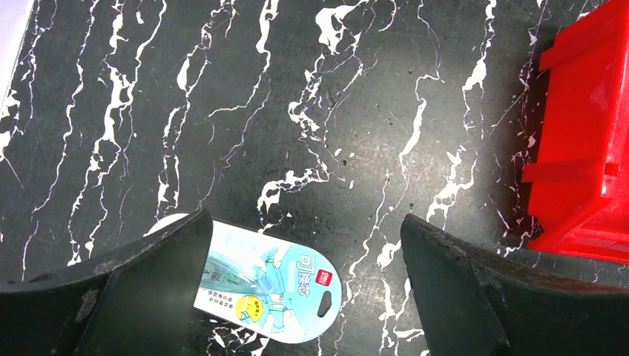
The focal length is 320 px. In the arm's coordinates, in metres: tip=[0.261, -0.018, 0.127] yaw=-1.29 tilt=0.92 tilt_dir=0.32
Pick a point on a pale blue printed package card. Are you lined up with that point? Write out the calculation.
Pale blue printed package card: pixel (267, 279)
Spot straight below the gripper: (311, 209)
Gap right in the image ≈ -0.035 m
Gap up in the image ≈ -0.057 m
Image right, in the arm's axes = (cos(yaw), sin(yaw)) = (cos(-1.29), sin(-1.29)) = (0.277, -0.961)
Image up, in the arm's axes = (-sin(yaw), cos(yaw)) = (0.961, 0.277)
Move = gap right × image right + gap up × image up = -0.035 × (0.277, -0.961) + (-0.057) × (0.961, 0.277) = (-0.064, 0.018) m
Target = tip + move = (0.261, -0.018) + (-0.064, 0.018) = (0.197, 0.000) m
Distance to move = √((-0.064)² + 0.018²) = 0.066 m
Lined up (within 0.02 m)? 0.066 ≥ 0.02, so no
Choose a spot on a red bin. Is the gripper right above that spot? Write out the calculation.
Red bin: pixel (577, 176)
Spot straight below the gripper: (311, 209)
Gap right in the image ≈ 0.164 m
Gap up in the image ≈ 0.023 m
Image right, in the arm's axes = (cos(yaw), sin(yaw)) = (cos(-1.29), sin(-1.29)) = (0.277, -0.961)
Image up, in the arm's axes = (-sin(yaw), cos(yaw)) = (0.961, 0.277)
Move = gap right × image right + gap up × image up = 0.164 × (0.277, -0.961) + 0.023 × (0.961, 0.277) = (0.068, -0.151) m
Target = tip + move = (0.261, -0.018) + (0.068, -0.151) = (0.329, -0.169) m
Distance to move = √(0.068² + (-0.151)²) = 0.166 m
Lined up (within 0.02 m)? 0.166 ≥ 0.02, so no
